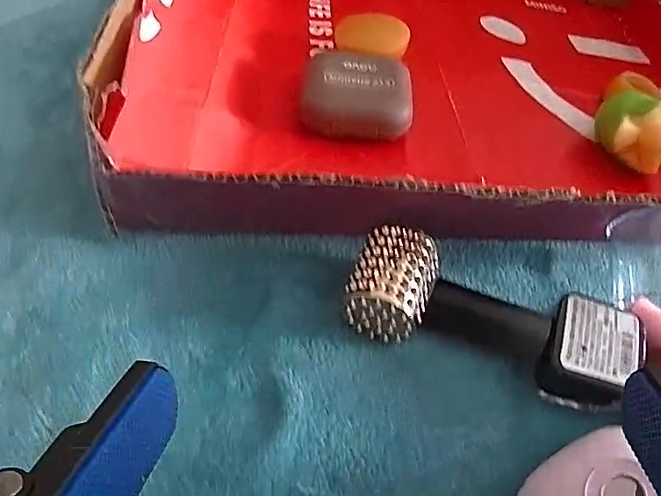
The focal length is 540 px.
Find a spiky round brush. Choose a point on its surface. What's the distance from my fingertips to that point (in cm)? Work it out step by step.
Where the fingertips would meet: pixel (395, 356), depth ≈ 13.1 cm
Spiky round brush: pixel (392, 283), depth ≈ 16.3 cm
Ahead = object depth − fingertip depth = 16.3 − 13.1 = 3.2 cm
Right of the fingertips ≈ -0.1 cm
Down from the fingertips ≈ -1.4 cm
Total distance = √(ahead² + right² + down²) = √(3.2² + (-0.1)² + (-1.4)²) = 3.5 cm
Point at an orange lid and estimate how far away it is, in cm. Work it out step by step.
Location: (372, 37)
Edges: (334, 27), (409, 39)
Apparent size = √((409 − 334)² + (39 − 27)²) = 76 px
True size ≈ 3.9 cm
Depth = focal length × true size / apparent size = 540 × 3.9 / 76 = 27.7 cm
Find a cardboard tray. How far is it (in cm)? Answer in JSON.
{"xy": [445, 204], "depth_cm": 17.5}
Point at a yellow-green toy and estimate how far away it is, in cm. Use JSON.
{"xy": [643, 125], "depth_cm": 23.8}
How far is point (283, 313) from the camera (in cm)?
17.3
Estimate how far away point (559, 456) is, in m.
0.137
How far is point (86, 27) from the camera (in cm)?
26.4
